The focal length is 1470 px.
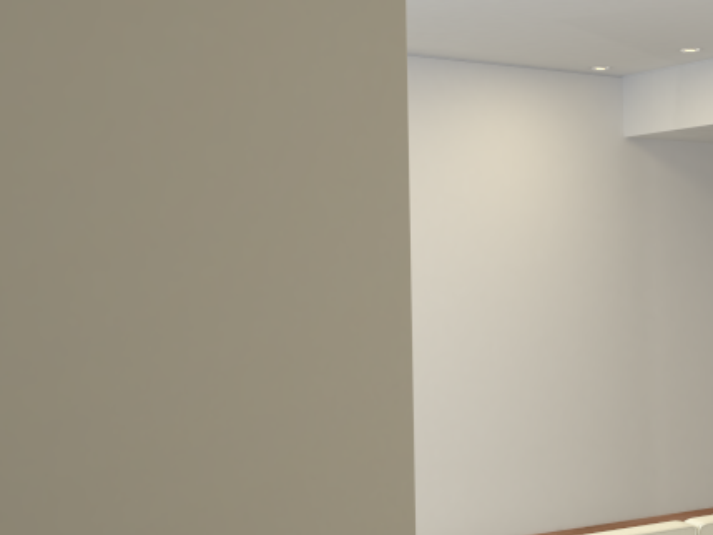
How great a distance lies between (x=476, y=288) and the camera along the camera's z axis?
9445mm

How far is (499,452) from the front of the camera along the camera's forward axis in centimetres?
951

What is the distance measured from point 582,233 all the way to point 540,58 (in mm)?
1275

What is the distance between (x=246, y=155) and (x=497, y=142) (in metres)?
7.67

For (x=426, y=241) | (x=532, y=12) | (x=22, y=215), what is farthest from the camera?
(x=426, y=241)

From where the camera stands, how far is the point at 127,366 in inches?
75.1

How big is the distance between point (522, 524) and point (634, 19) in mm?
3445

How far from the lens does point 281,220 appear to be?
2029 millimetres

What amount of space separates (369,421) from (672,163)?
8666mm

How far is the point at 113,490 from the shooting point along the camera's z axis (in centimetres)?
189

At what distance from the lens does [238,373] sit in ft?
6.53

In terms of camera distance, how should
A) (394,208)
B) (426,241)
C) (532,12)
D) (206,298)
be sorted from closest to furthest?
1. (206,298)
2. (394,208)
3. (532,12)
4. (426,241)

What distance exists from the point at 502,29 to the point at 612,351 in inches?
107

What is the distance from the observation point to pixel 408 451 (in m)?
2.13

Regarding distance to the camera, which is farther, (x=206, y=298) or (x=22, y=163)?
(x=206, y=298)

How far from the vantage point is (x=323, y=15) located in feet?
6.80

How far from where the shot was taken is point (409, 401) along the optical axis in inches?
84.0

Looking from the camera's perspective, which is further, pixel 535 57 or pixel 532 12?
pixel 535 57

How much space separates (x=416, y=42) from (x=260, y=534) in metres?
7.04

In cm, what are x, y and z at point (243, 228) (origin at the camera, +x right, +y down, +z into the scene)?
(-15, -5, 200)

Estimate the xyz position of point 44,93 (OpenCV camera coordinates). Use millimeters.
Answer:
(-380, -214, 1860)

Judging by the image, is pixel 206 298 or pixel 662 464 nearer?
pixel 206 298

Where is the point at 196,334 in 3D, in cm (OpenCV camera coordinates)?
(-21, 9, 196)
